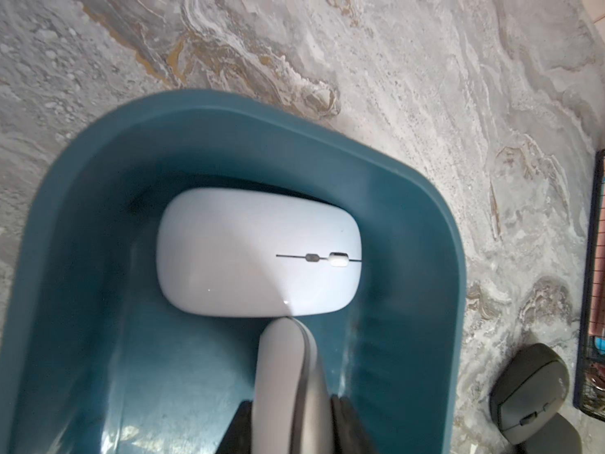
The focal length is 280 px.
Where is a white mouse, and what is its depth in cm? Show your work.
Pixel: (258, 255)
Edge pixels: (156, 249), (361, 258)
Size in the image = √((361 − 156)² + (258 − 249)²) = 205 px
True size ≈ 10.4 cm
Distance from the camera = focal length × true size ÷ size in the image = 280 × 10.4 ÷ 205 = 14.2 cm
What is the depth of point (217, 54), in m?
0.145
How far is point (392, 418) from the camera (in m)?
0.153
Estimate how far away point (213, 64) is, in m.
0.144
